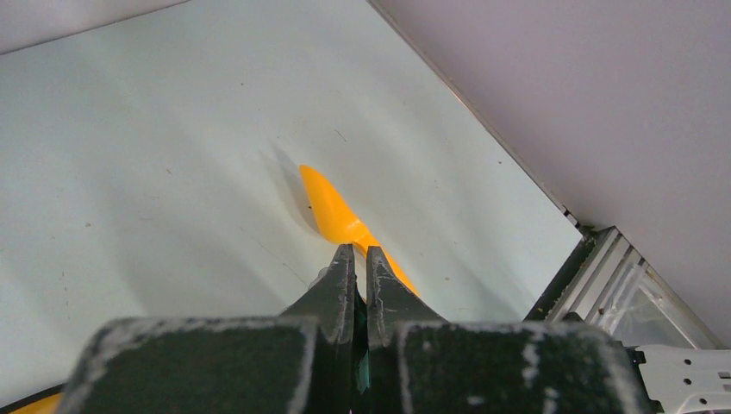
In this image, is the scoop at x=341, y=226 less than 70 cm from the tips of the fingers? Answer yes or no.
Yes.
